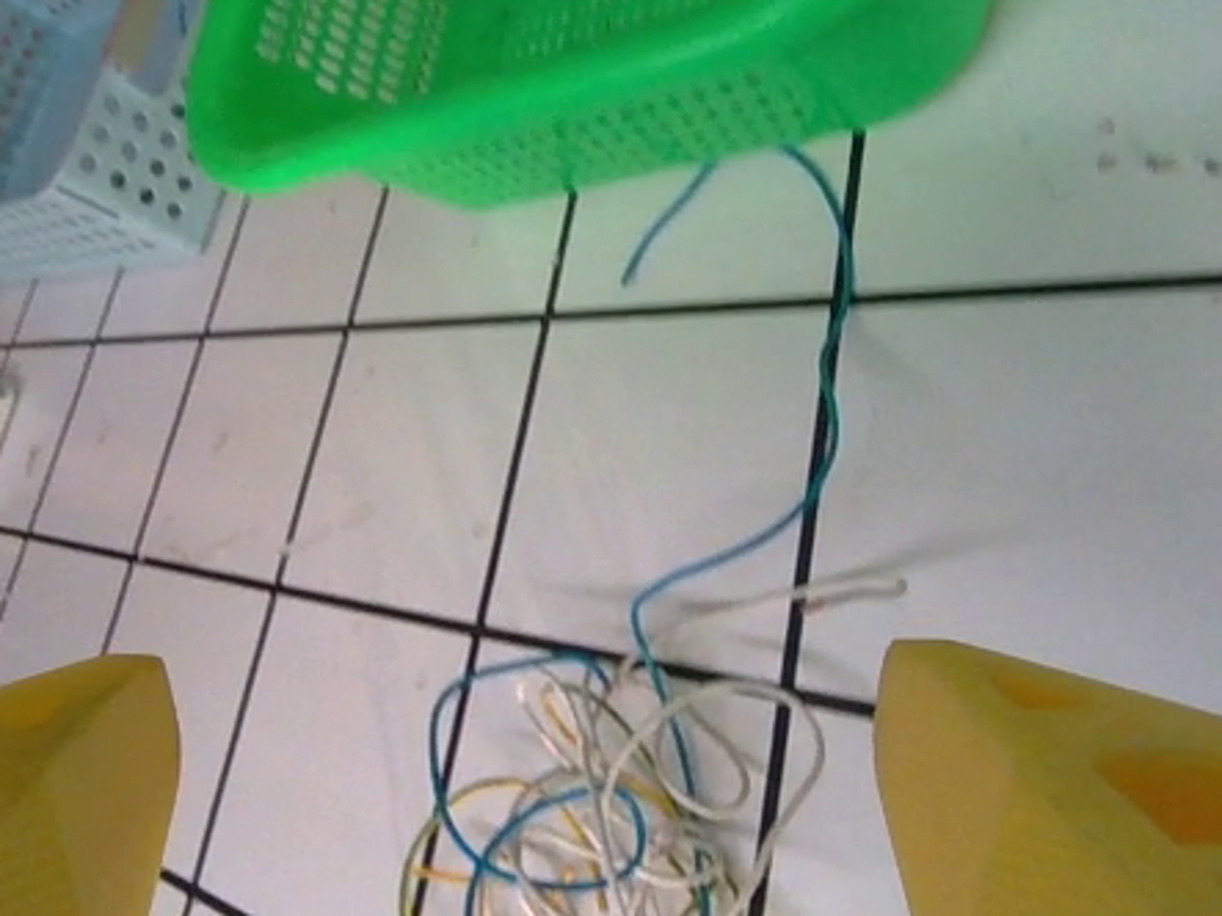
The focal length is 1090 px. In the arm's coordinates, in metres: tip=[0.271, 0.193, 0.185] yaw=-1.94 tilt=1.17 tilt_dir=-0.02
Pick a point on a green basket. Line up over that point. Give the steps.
Green basket: at (525, 100)
Going straight down, the gripper lands at: (1100, 867)
Error right in the picture ≈ -0.051 m
Error up in the picture ≈ 0.153 m
Picture right, in the arm's axes = (cos(yaw), sin(yaw)) = (cos(-1.94), sin(-1.94)) = (-0.361, -0.933)
Picture up, in the arm's axes = (-sin(yaw), cos(yaw)) = (0.933, -0.361)
Move = error right * picture right + error up * picture up = -0.051 * (-0.361, -0.933) + 0.153 * (0.933, -0.361) = (0.161, -0.008) m
Target = tip + move = (0.271, 0.193) + (0.161, -0.008) = (0.432, 0.185) m
Length of the move = sqrt(0.161^2 + (-0.008)^2) = 0.161 m
Lined up already (within 0.02 m)? 0.161 >= 0.02, so no
